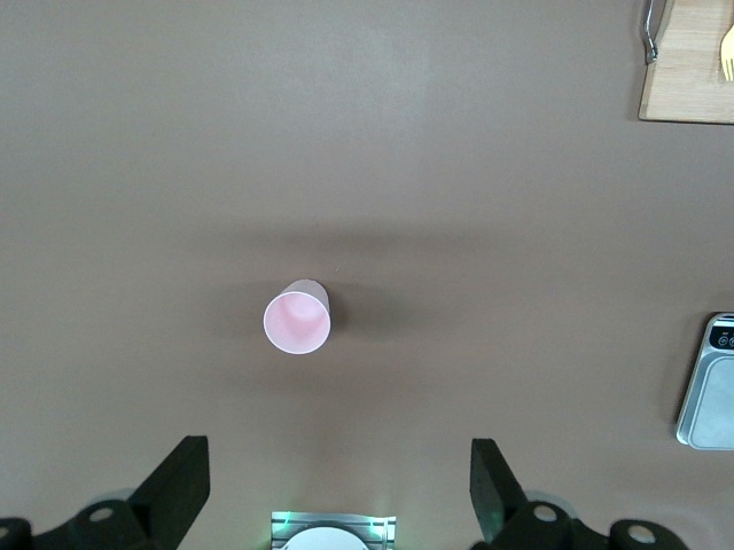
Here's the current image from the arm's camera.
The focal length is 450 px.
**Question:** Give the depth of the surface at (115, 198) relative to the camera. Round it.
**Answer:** Depth: 54 cm.

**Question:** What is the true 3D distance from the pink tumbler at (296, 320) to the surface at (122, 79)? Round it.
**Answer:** Around 34 cm.

